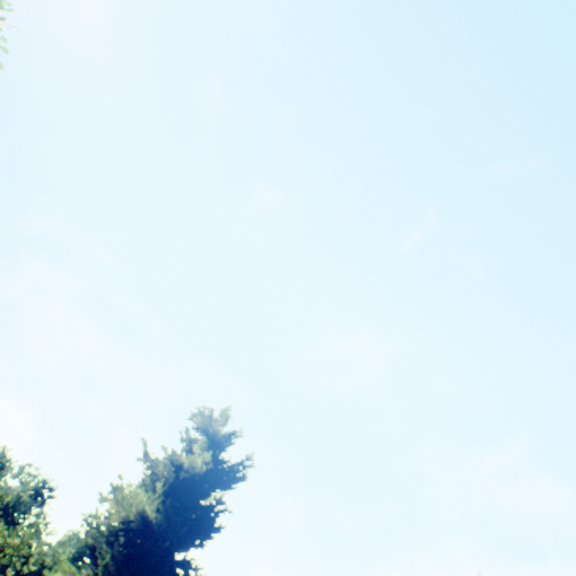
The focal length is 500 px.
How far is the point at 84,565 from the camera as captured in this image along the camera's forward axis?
19754 mm

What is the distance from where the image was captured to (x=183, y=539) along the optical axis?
65.4 ft

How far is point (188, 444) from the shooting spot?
21.9m

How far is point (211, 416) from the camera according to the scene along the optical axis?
78.9 feet

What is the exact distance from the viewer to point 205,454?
20080 mm

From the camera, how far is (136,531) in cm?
1890

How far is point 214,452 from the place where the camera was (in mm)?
21817

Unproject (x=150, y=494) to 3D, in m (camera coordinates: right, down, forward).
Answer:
(-5.04, 7.92, 19.21)

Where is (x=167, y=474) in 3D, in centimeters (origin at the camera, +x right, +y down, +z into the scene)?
(-478, 778, 2090)

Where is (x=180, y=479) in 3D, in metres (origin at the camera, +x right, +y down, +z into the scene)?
(-4.14, 7.72, 20.17)

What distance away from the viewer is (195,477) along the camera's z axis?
2049 cm

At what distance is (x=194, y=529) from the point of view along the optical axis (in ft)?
64.3
